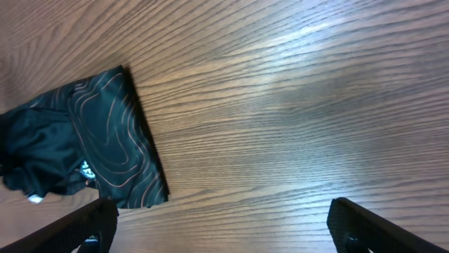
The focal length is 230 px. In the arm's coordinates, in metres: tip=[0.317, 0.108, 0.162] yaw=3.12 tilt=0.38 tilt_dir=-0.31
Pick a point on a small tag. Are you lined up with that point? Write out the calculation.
Small tag: pixel (86, 171)
Going straight down, the gripper lands at: (280, 111)
Error right in the image: about -0.305 m
Error up in the image: about -0.132 m
Image right, in the arm's axes = (cos(yaw), sin(yaw)) = (cos(3.12), sin(3.12)) = (-1.000, 0.022)
Image up, in the arm's axes = (-sin(yaw), cos(yaw)) = (-0.022, -1.000)
Move = error right * image right + error up * image up = -0.305 * (-1.000, 0.022) + (-0.132) * (-0.022, -1.000) = (0.308, 0.125) m
Target = tip + move = (0.317, 0.108) + (0.308, 0.125) = (0.625, 0.233) m
Distance to move = sqrt(0.308^2 + 0.125^2) = 0.332 m
Lined up (within 0.02 m)? 0.332 >= 0.02, so no
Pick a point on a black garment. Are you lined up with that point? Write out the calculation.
Black garment: pixel (80, 124)
Going straight down, the gripper lands at: (280, 111)
Error right in the image: about -0.279 m
Error up in the image: about -0.040 m
Image right, in the arm's axes = (cos(yaw), sin(yaw)) = (cos(3.12), sin(3.12)) = (-1.000, 0.022)
Image up, in the arm's axes = (-sin(yaw), cos(yaw)) = (-0.022, -1.000)
Move = error right * image right + error up * image up = -0.279 * (-1.000, 0.022) + (-0.040) * (-0.022, -1.000) = (0.280, 0.034) m
Target = tip + move = (0.317, 0.108) + (0.280, 0.034) = (0.597, 0.142) m
Distance to move = sqrt(0.280^2 + 0.034^2) = 0.282 m
Lined up (within 0.02 m)? 0.282 >= 0.02, so no
